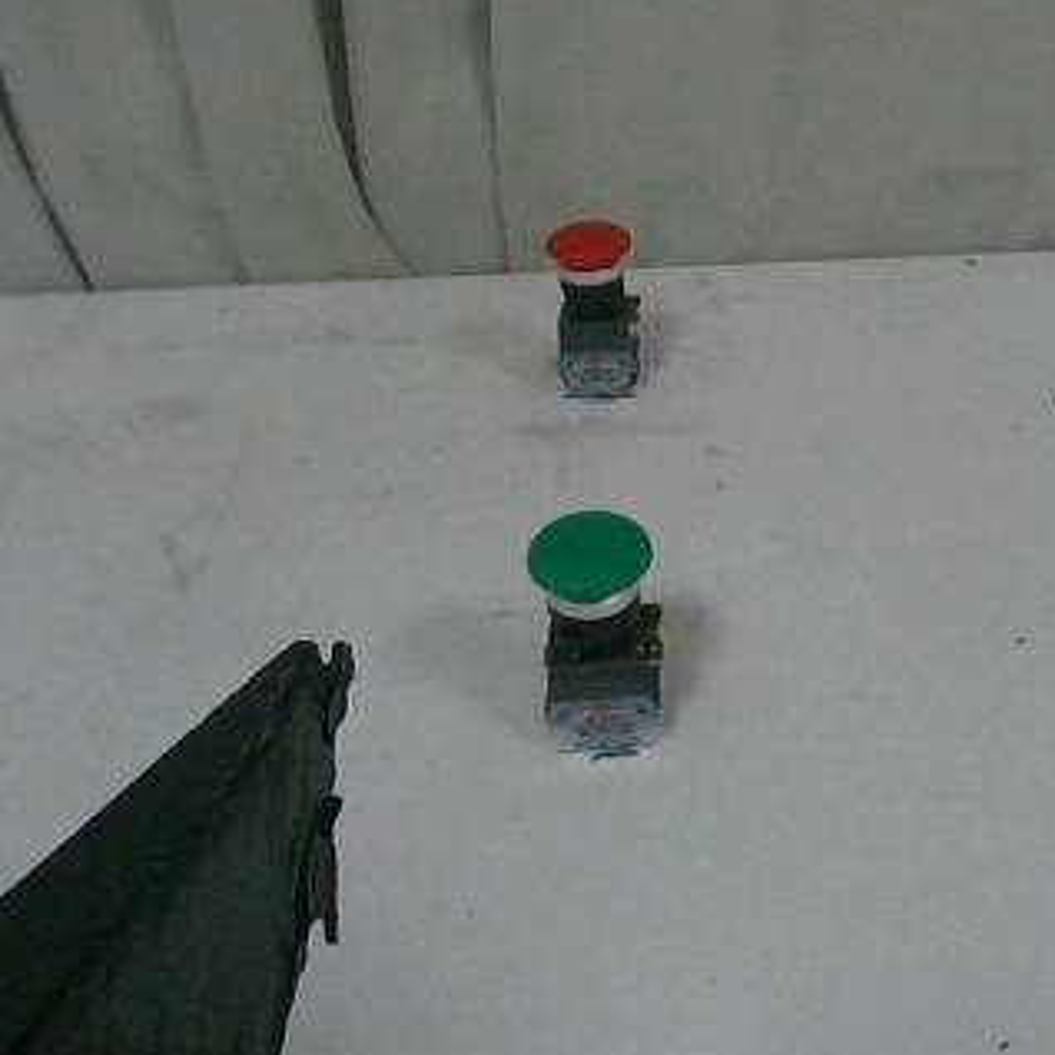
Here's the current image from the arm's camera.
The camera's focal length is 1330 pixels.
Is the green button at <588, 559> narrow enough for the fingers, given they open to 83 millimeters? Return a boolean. true
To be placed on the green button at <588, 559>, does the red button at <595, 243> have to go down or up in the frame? down
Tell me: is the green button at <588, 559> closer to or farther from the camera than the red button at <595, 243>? closer
